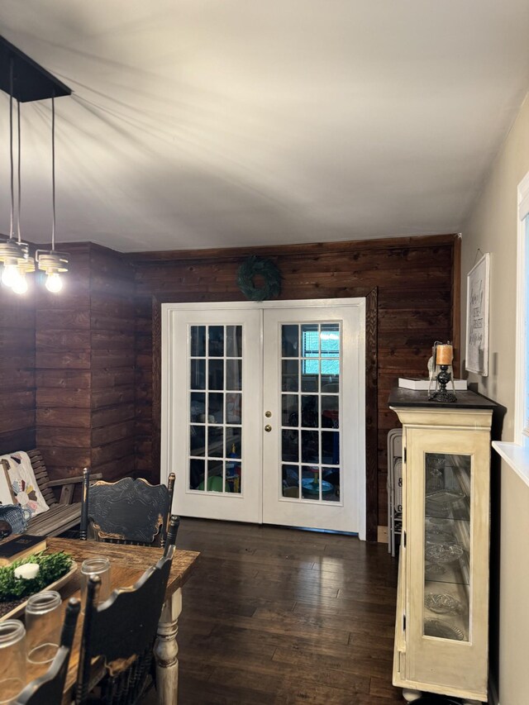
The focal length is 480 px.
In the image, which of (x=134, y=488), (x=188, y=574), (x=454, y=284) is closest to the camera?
(x=188, y=574)

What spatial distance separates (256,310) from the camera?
175 inches

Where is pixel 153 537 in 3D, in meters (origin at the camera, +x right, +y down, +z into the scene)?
(-0.54, 0.90, 2.33)

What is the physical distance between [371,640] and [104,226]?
10.8 ft

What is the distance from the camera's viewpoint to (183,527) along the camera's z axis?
4.39m

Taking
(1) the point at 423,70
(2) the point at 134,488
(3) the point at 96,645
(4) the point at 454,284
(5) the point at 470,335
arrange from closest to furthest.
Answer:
(3) the point at 96,645 < (1) the point at 423,70 < (2) the point at 134,488 < (5) the point at 470,335 < (4) the point at 454,284

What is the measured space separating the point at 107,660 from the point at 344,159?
7.30 feet

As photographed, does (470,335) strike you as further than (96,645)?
Yes

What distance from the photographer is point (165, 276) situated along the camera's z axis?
4688 mm

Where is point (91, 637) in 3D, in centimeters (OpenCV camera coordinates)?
(-44, 73, 123)

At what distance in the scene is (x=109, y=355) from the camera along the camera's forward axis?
430 centimetres

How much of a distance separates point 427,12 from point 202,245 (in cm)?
311

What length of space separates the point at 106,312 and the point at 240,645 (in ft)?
9.36

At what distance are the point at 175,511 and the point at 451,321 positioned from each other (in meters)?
3.11

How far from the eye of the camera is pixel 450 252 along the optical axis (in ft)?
13.0

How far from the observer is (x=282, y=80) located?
5.41ft

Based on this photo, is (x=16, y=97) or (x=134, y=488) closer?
(x=16, y=97)

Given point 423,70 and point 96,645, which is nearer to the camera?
point 96,645

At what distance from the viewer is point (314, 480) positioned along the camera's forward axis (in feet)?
14.3

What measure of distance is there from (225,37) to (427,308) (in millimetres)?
3065

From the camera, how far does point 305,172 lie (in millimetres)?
2541

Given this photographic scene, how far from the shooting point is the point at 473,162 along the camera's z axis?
93.4 inches

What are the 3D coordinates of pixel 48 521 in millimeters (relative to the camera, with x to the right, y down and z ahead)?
(-1601, 1255, 3557)
